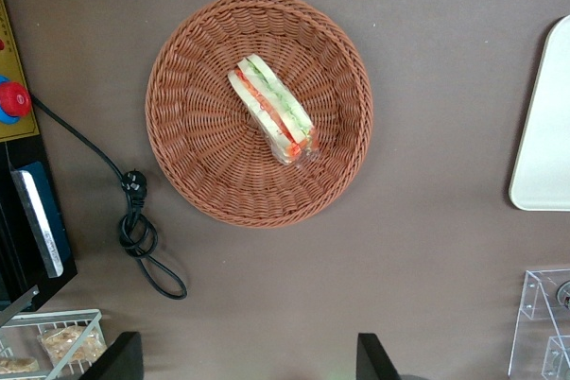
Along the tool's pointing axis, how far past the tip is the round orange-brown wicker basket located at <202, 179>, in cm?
38.1 centimetres

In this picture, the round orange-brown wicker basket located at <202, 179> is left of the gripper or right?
Left

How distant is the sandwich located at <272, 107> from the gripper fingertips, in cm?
32.4 centimetres

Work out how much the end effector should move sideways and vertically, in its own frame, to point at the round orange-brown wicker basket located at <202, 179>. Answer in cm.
Left 9.7 centimetres, up 5.1 centimetres

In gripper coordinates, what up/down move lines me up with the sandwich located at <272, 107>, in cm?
Up 14.0 centimetres

